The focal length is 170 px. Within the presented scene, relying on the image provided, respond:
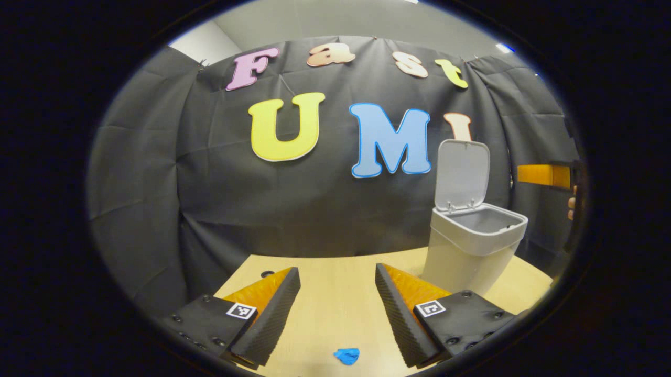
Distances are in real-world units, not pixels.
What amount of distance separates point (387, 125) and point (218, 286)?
1335 millimetres

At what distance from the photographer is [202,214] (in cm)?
62.8

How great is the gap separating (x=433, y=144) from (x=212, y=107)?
108.1 centimetres

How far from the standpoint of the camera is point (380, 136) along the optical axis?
597 millimetres

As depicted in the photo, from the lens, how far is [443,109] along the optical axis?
0.577 m

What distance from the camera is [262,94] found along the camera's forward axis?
1.863 feet

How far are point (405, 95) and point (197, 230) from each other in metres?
1.261

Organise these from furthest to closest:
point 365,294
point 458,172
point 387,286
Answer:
point 365,294 > point 458,172 > point 387,286

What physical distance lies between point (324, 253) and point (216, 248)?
56.5 centimetres

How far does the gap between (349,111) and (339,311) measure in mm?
774

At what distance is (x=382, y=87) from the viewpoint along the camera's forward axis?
56.9 centimetres

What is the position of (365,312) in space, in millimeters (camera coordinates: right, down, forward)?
(81, 368, 344)

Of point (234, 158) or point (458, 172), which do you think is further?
point (234, 158)

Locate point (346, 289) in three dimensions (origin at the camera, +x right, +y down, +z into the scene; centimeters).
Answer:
(3.5, 34.5, 45.0)

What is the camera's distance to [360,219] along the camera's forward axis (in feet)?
2.082

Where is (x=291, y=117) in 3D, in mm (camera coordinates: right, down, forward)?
(-177, -349, 585)

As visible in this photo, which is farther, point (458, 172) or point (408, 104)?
point (408, 104)

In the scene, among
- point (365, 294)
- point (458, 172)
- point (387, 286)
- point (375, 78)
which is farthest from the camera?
point (375, 78)

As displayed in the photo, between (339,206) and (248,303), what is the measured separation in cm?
56.1

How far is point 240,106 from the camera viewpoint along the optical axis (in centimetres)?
57.2

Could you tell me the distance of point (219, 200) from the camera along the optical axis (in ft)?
2.033

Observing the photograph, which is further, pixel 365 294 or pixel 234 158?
pixel 234 158

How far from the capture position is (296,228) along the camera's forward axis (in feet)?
2.091
